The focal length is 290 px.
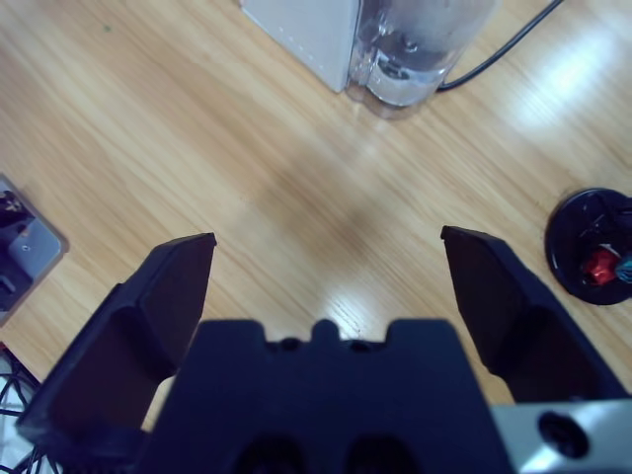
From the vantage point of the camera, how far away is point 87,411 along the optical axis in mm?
60

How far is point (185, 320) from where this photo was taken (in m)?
0.097

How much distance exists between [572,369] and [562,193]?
0.944ft

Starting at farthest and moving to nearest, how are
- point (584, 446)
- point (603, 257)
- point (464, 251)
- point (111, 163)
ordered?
1. point (111, 163)
2. point (603, 257)
3. point (464, 251)
4. point (584, 446)

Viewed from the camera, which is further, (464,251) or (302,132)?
(302,132)

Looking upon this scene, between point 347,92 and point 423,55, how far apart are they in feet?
0.313

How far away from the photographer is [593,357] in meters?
0.062

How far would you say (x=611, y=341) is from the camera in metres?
0.274

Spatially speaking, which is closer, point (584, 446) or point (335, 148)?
point (584, 446)

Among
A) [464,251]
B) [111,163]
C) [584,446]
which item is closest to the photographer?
[584,446]

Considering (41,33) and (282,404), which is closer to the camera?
(282,404)

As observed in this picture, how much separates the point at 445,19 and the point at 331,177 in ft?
0.463

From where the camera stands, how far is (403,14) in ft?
0.556

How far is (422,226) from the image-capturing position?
0.899 ft

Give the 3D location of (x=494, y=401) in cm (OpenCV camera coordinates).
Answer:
(15.5, 13.8, 26.6)

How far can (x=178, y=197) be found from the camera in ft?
0.877

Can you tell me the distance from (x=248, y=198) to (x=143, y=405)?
21.0 cm

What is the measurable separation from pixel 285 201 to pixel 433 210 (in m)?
0.138

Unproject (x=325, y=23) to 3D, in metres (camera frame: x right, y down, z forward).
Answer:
(0.001, -0.162, 0.208)

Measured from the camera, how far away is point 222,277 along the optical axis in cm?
26.5

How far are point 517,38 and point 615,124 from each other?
132 mm

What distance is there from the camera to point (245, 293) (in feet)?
0.869

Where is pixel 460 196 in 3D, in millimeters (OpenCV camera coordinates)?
(129, -52, 277)
